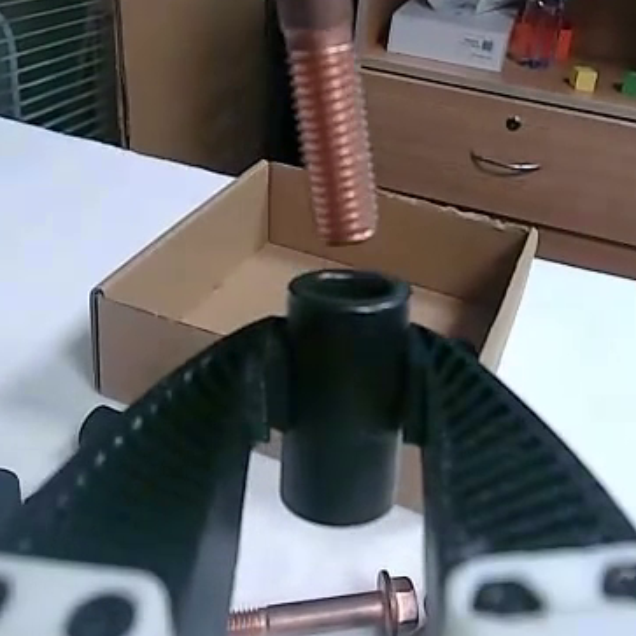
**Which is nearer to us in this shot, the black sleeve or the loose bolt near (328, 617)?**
The black sleeve

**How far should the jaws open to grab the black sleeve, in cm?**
Approximately 1.9 cm

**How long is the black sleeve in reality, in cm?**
Approximately 4.3 cm

